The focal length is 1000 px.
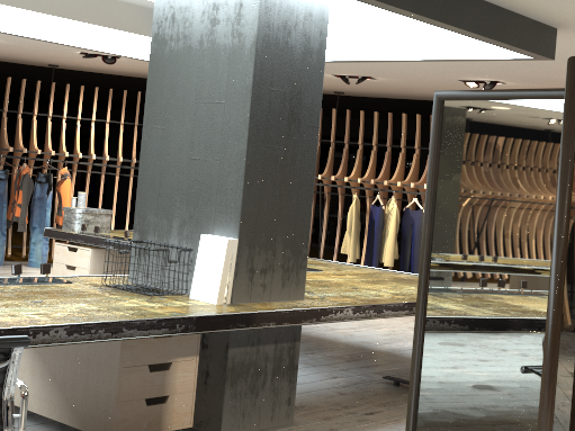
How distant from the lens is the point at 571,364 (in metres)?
3.38

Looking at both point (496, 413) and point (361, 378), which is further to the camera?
point (361, 378)

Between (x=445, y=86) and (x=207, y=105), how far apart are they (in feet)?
22.9

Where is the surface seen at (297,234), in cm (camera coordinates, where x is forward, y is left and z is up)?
(597, -6, -11)

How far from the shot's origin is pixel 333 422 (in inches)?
245

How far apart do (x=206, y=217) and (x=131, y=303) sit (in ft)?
2.48

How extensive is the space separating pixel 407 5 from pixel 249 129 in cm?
129

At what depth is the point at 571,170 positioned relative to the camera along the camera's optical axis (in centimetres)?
291

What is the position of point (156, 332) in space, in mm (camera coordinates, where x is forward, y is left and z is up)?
(4760, 618, -552)

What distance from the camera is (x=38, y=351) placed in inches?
218

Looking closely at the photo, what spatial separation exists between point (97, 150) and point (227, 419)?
2297cm

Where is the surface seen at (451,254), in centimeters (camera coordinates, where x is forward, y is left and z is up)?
(413, -68, -16)

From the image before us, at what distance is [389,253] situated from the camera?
509 inches

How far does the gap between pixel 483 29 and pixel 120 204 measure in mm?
20804

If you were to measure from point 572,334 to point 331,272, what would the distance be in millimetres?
4753

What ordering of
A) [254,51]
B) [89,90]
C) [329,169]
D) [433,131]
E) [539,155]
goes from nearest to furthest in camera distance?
[539,155], [433,131], [254,51], [329,169], [89,90]

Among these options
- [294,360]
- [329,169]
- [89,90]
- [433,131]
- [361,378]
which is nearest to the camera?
[433,131]

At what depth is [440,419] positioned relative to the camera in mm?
4149

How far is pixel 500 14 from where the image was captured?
682 centimetres

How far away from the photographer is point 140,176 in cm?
613

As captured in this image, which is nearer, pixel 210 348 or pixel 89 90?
pixel 210 348

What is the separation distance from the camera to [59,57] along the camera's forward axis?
42.5ft

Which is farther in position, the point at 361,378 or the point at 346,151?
the point at 346,151
